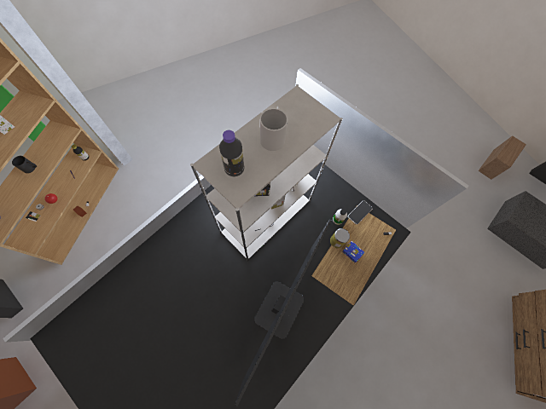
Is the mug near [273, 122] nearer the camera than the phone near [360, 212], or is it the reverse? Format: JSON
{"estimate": "mug"}

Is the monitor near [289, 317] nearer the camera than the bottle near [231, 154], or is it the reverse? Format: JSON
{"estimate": "bottle"}

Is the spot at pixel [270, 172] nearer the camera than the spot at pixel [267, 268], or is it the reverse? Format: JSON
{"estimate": "spot at pixel [270, 172]"}

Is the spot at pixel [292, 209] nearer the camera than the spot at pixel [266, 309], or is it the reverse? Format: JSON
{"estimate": "spot at pixel [266, 309]"}

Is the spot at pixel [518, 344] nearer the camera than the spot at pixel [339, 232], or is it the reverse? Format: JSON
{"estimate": "spot at pixel [339, 232]"}

